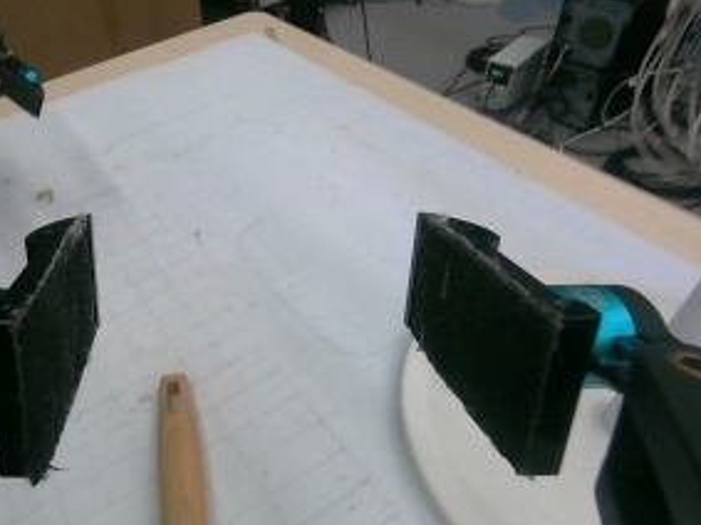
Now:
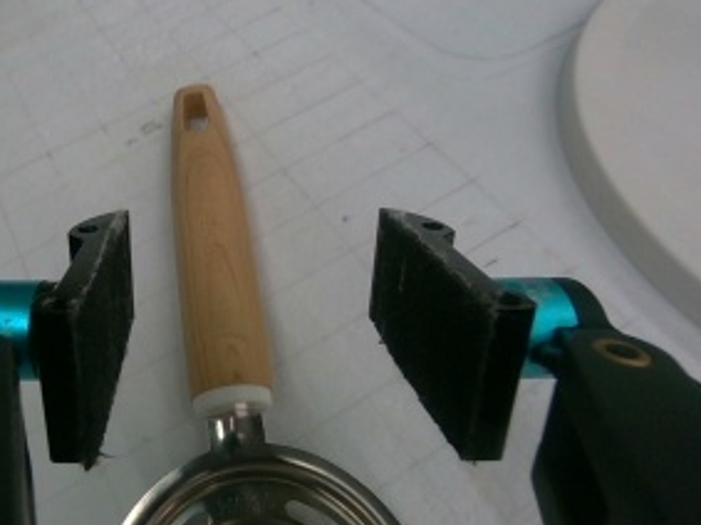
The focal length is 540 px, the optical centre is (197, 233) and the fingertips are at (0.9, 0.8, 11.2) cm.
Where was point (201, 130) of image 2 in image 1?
[177, 408]
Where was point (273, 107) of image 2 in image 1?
[224, 387]
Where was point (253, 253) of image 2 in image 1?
[208, 498]
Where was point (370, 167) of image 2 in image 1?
[282, 435]
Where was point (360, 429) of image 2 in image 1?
out of view
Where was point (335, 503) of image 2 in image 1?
out of view
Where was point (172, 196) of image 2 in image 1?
[157, 459]
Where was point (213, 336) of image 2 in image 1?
out of view
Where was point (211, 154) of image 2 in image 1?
[182, 432]
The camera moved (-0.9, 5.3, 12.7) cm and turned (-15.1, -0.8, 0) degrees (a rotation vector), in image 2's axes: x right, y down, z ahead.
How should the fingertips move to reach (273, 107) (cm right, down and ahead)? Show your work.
In image 1: (224, 387)
Lens distortion: small
With the camera's turn undone = (224, 387) rotated by (15.1, 0.8, 0) degrees = (230, 241)
Shift in y = 241 - 107 = 134 px
Pixels from centre = 241 - 233 = 8 px
Depth = (focal length * move down - pixels from centre * move ahead) / shift = (540 * 5.3 - 8 * 12.7) / 134 = (2862 - 101.6) / 134 = 2760.4 / 134 = 20.6 cm
Right of the camera = (x - centre x) * depth / focal length = (273 - 197) * 20.6 / 540 = 2.9 cm
Down from the camera = (y - centre y) * depth / focal length = (107 - 233) * 20.6 / 540 = -4.8 cm
Offset = (right, down, depth) - fingertips = (2.9, -4.8, 20.6) - (0.9, 0.8, 11.2) = (2.0, -5.6, 9.4) cm
If I closed now, would that point be between the fingertips? no
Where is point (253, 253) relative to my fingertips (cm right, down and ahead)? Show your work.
In image 1: (208, 498)
Lens distortion: small
With the camera's turn undone = (208, 498) rotated by (15.1, 0.8, 0) degrees = (214, 338)
Shift in y = 338 - 253 = 85 px
Pixels from centre = 338 - 233 = 105 px
Depth = (focal length * move down - pixels from centre * move ahead) / shift = (540 * 5.3 - 105 * 12.7) / 85 = (2862 - 1333.5) / 85 = 1528.5 / 85 = 18.0 cm
Right of the camera = (x - centre x) * depth / focal length = (253 - 197) * 18.0 / 540 = 1.9 cm
Down from the camera = (y - centre y) * depth / focal length = (253 - 233) * 18.0 / 540 = 0.7 cm
Offset = (right, down, depth) - fingertips = (1.9, 0.7, 18.0) - (0.9, 0.8, 11.2) = (1.0, -0.1, 6.8) cm
If I closed now, would that point be between the fingertips? no
